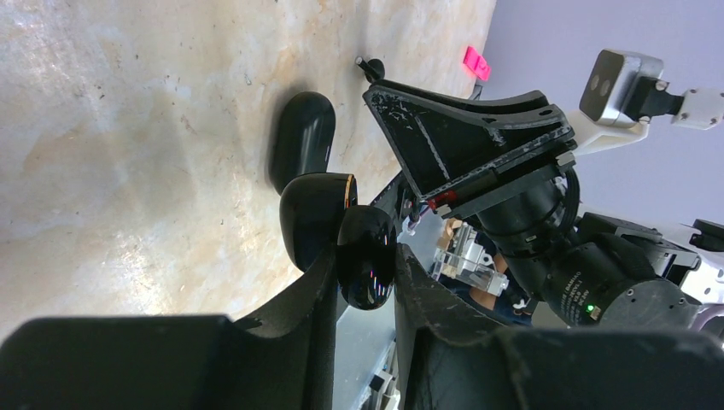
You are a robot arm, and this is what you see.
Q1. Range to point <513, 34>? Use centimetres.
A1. 66.8 cm

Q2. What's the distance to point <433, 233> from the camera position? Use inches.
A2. 33.1 in

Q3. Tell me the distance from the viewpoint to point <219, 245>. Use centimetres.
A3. 20.4 cm

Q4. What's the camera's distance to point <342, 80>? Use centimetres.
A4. 25.9 cm

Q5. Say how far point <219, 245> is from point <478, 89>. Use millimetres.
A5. 673 mm

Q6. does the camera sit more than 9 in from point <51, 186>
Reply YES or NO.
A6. NO

